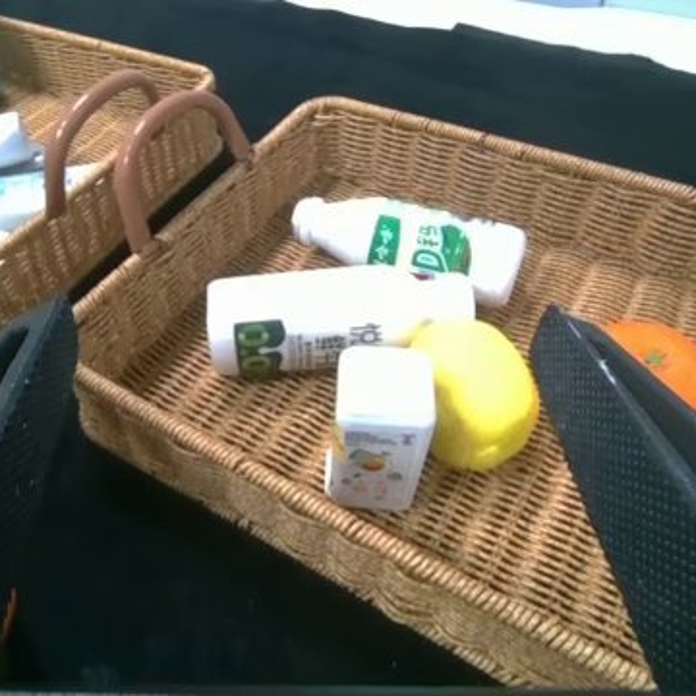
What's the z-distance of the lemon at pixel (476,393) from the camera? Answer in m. 0.297 meters
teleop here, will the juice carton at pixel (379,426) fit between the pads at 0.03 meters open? no
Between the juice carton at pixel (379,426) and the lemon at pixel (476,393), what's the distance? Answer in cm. 6.2 centimeters
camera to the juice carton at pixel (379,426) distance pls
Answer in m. 0.266 meters
